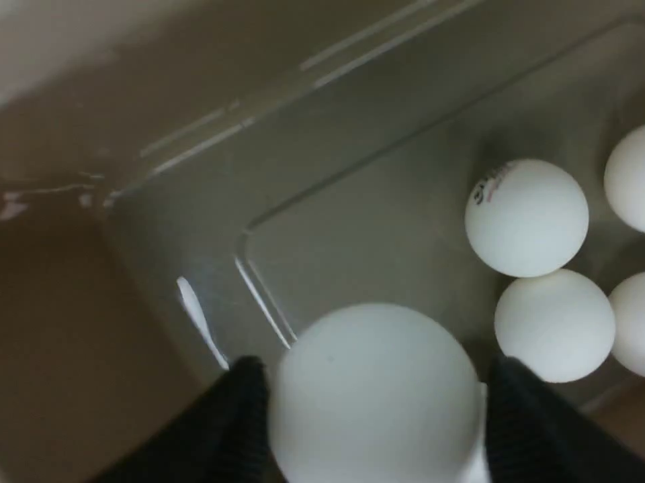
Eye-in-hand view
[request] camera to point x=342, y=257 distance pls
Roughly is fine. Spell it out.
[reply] twenty-one centimetres
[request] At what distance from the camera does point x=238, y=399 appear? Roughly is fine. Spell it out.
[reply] ten centimetres
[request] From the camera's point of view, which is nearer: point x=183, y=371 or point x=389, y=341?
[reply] point x=389, y=341
